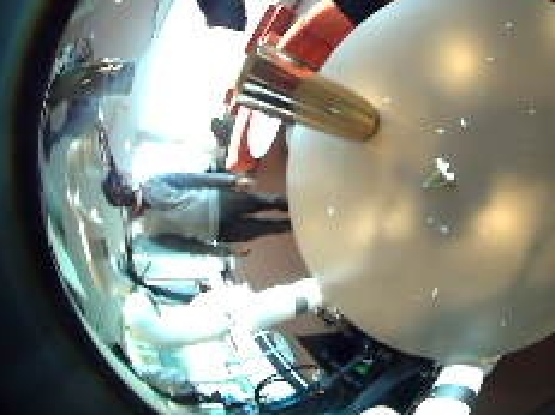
(1) Work out how far point x=426, y=193 is from point x=275, y=99.
Options: 29 cm | 58 cm
Solution: 29 cm
(2) I'd like the distance from the camera to point x=376, y=85.
Options: 87 cm | 18 cm | 51 cm | 30 cm
Solution: 30 cm
(3) From the camera's viewpoint, is point x=227, y=231 closer in than point x=426, y=193?
Options: Yes | No
Solution: No
(4) Given point x=289, y=135 and point x=392, y=56, return the one farther from the camera.
Options: point x=289, y=135 | point x=392, y=56
Solution: point x=289, y=135
(5) Could you tell me how far apart point x=376, y=85 and point x=392, y=56 really are?
Options: 15 cm | 8 cm | 5 cm | 3 cm
Solution: 8 cm
(6) Measure how far point x=227, y=231 and point x=476, y=221 are from each other.
Options: 259 cm | 130 cm
Solution: 130 cm
(7) From this vantage point, how far off is point x=476, y=221?
Options: 16 cm | 6 cm | 10 cm | 26 cm
Solution: 16 cm
